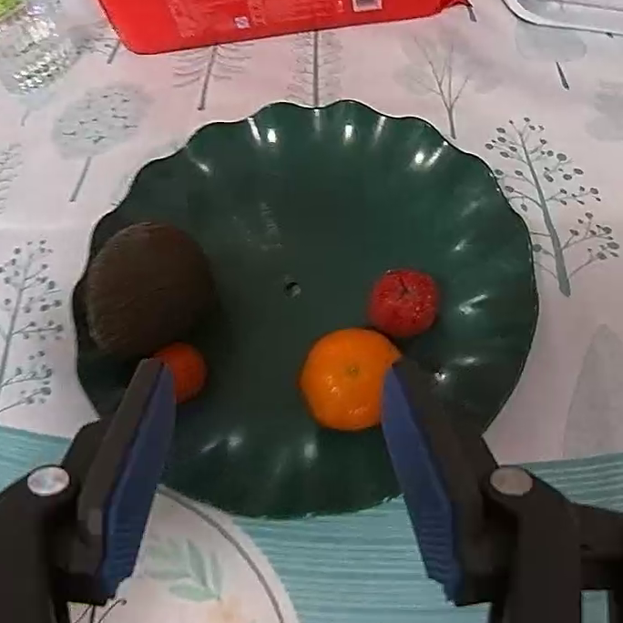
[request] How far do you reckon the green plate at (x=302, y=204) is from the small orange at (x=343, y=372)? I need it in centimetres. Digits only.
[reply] 12.1
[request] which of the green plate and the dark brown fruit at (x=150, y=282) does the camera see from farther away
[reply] green plate
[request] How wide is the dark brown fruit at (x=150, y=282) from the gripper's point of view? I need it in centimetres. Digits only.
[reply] 6.4
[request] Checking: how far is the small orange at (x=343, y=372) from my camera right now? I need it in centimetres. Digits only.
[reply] 22.9
